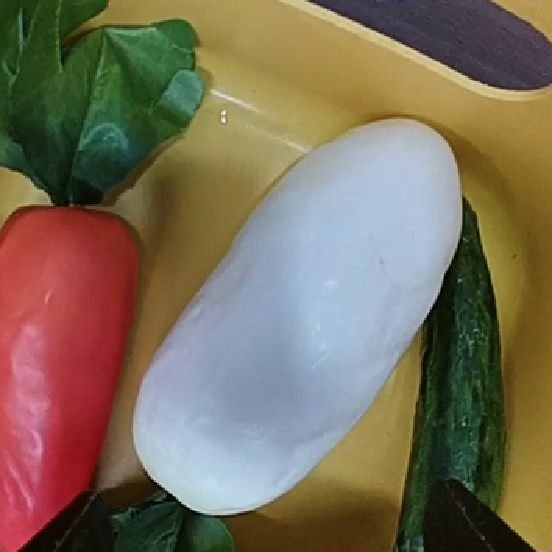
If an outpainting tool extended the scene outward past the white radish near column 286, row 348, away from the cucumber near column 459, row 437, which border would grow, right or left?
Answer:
Left
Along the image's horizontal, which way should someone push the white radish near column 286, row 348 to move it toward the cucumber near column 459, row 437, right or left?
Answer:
Right
